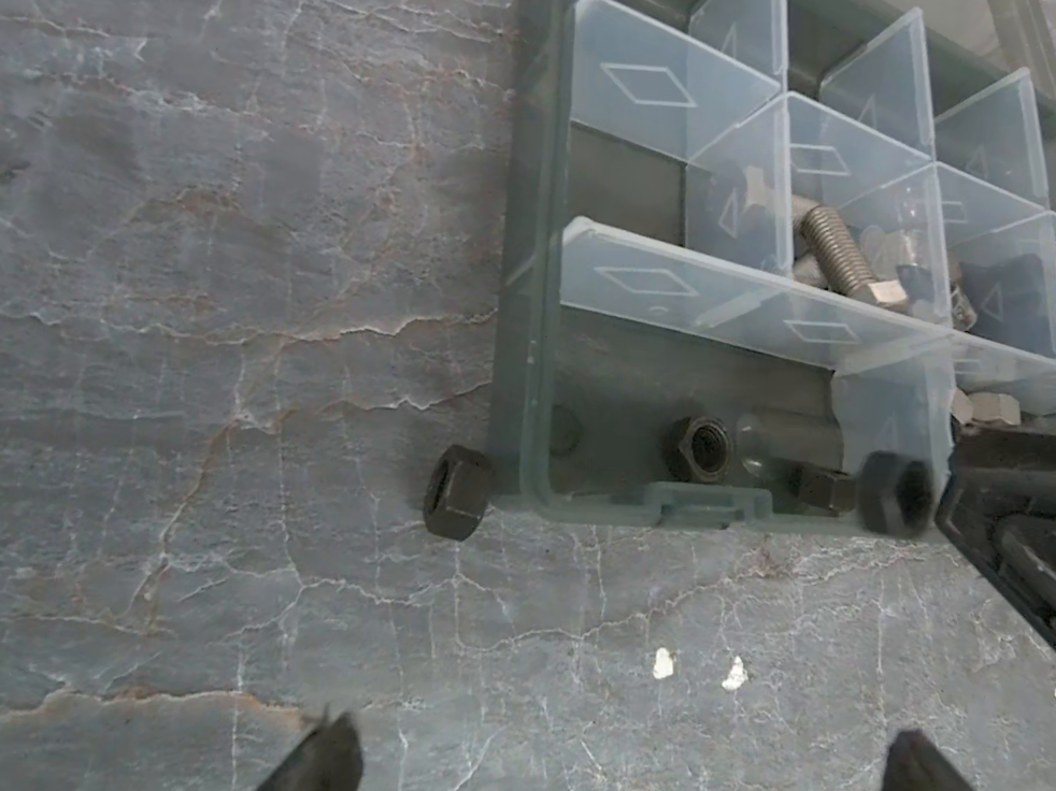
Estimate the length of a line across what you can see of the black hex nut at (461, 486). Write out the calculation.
Physical size ≈ 2.3 cm
Opposite edges: (445, 536), (473, 450)
Size in the image = √((473 - 445)² + (536 - 450)²) = 90 px
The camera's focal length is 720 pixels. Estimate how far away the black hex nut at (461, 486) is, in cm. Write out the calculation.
Distance from the camera = focal length · physical size / size in the image = 720 · 2.3 / 90 = 18.4 cm
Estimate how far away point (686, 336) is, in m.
0.261
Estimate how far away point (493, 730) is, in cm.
20.0
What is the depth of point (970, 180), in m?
0.276
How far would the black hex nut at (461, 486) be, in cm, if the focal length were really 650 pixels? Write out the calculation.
Distance from the camera = focal length · physical size / size in the image = 650 · 2.3 / 90 = 16.6 cm
